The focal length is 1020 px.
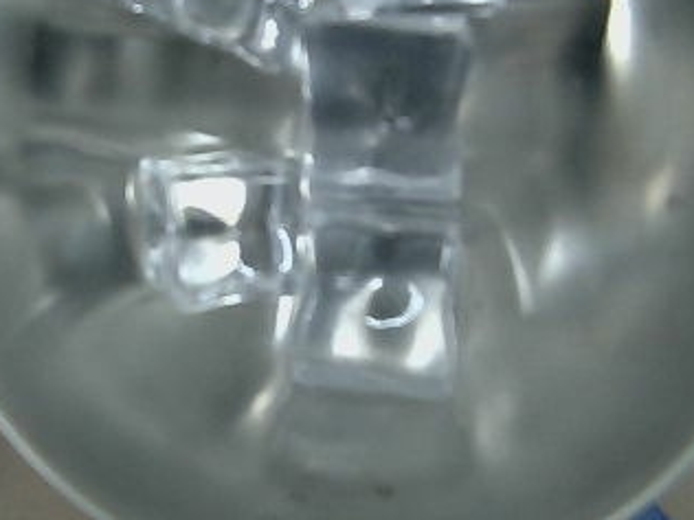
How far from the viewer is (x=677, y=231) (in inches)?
7.96

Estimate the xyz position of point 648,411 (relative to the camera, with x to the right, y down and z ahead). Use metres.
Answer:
(0.049, 0.025, 0.171)

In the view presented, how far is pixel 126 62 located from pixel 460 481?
9.5 cm

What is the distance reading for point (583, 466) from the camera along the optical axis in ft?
0.58

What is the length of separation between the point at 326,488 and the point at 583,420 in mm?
51

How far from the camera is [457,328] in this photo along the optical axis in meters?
0.18

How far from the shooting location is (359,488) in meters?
0.16

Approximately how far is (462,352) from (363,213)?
1.18 inches

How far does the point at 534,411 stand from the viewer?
181 millimetres

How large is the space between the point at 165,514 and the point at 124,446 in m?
0.02

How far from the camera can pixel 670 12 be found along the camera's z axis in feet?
0.64

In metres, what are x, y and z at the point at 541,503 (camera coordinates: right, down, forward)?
(0.031, 0.039, 0.165)

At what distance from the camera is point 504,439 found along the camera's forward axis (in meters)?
0.17

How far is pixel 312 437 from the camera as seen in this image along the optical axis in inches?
6.69

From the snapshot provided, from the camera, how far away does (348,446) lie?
16.8 cm

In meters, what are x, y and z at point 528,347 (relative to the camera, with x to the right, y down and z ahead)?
(0.033, 0.016, 0.187)

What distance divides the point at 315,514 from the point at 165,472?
3.1 centimetres

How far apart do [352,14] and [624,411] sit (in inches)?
3.36
